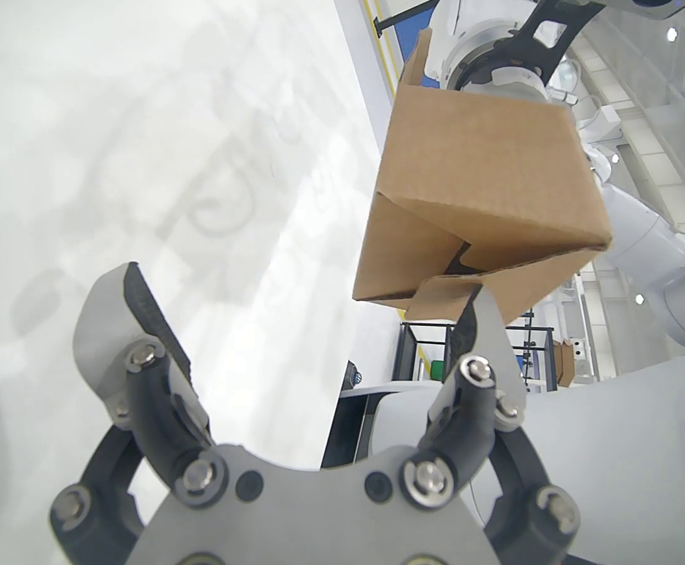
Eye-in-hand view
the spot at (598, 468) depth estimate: 36 cm
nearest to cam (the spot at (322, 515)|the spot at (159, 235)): the spot at (322, 515)
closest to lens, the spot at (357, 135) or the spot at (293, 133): the spot at (293, 133)
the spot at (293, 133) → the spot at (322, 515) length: 37 cm
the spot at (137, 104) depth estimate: 18 cm
